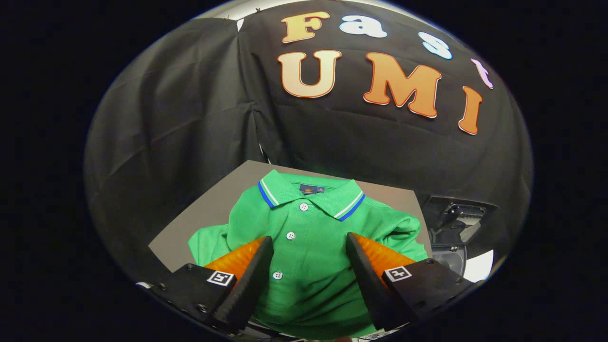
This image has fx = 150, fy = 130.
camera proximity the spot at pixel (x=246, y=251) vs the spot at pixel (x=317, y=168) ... The spot at pixel (x=246, y=251)
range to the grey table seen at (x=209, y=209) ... 10.7 in
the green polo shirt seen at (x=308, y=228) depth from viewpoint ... 6.2 in
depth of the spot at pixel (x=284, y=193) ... 7.5 in
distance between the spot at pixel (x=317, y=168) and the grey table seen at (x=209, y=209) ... 28.2 in
